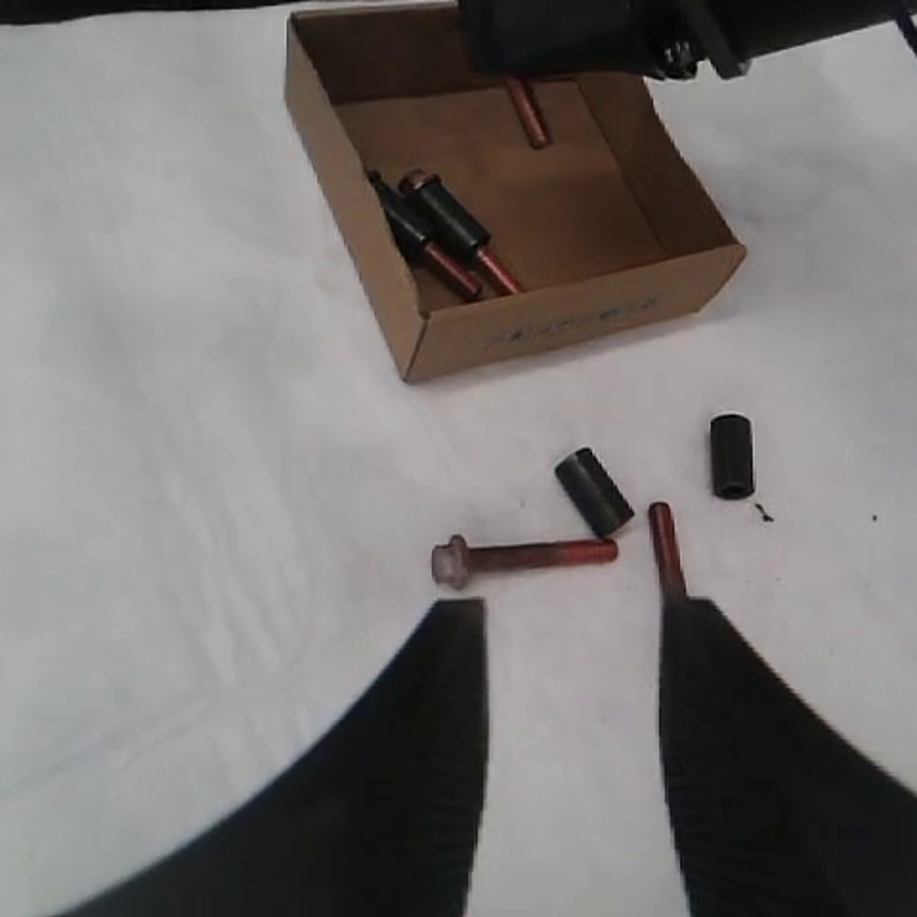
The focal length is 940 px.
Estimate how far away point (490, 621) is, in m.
0.350
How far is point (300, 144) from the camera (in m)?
0.412
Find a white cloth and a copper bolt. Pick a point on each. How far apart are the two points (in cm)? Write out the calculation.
White cloth: at (207, 491), depth: about 33.7 cm
Copper bolt: at (457, 562), depth: about 33.8 cm
Difference in the image plane: about 9.2 cm
Depth difference = 33.8 - 33.7 = 0.1 cm
Straight-line distance = sqrt(difference in the image plane^2 + depth difference^2) = sqrt(9.2^2 + 0.1^2) = 9.2 cm
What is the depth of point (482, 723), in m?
0.111
